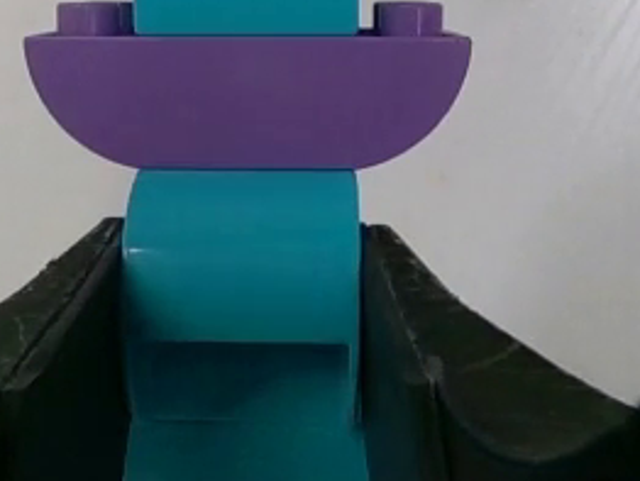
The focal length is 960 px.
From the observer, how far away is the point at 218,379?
0.14 meters

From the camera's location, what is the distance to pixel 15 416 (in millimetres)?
82

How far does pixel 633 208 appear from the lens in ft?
1.19

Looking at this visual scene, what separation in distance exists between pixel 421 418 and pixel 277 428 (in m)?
0.07

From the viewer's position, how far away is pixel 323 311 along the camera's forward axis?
5.09 inches

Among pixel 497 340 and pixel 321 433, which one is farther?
pixel 321 433

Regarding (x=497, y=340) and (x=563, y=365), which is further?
(x=563, y=365)

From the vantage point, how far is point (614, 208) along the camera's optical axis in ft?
1.20

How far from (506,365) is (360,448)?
56mm

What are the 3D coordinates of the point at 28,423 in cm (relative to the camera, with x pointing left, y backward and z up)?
(2.6, -8.5, -1.6)

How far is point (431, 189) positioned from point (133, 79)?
27.1 cm

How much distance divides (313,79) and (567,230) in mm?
257

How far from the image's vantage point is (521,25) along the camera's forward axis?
0.38 metres

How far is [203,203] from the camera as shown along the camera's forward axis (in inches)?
5.21

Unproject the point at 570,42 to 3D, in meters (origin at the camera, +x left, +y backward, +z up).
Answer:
(-0.097, -0.370, 0.077)

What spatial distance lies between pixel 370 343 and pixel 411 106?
0.03 meters

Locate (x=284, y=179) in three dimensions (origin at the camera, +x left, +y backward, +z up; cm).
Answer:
(0.5, -13.7, 0.9)

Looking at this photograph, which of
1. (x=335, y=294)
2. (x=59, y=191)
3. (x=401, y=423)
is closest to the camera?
(x=401, y=423)

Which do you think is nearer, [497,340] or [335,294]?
[497,340]

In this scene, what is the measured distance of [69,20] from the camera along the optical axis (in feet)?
0.45

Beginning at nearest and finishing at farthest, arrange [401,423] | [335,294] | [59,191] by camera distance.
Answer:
[401,423] < [335,294] < [59,191]

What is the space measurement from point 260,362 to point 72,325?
4.1 centimetres

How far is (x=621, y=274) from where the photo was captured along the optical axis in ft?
1.19
